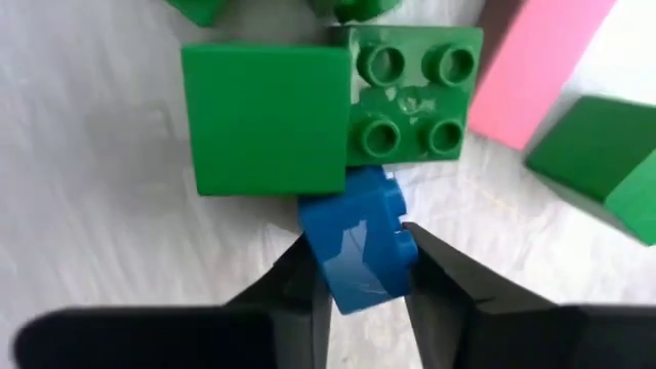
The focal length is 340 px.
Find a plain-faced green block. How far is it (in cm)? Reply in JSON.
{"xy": [268, 117], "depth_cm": 6.4}
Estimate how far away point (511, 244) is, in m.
0.126
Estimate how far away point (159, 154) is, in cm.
9.1
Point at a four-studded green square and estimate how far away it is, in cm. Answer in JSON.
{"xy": [416, 97], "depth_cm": 7.2}
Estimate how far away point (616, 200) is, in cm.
8.6
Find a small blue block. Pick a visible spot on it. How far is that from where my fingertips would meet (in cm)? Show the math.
Where the fingertips would meet: pixel (360, 241), depth ~ 10.9 cm
Small blue block: pixel (358, 246), depth ~ 7.9 cm
Forward = object depth - fingertip depth = 7.9 - 10.9 = -3.0 cm
Right of the fingertips ~ -0.3 cm
Down from the fingertips ~ -0.4 cm
Distance = sqrt(forward**2 + right**2 + down**2) = sqrt((-3.0)**2 + (-0.3)**2 + (-0.4)**2) = 3.0 cm
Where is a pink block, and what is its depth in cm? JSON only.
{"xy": [538, 71], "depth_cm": 8.1}
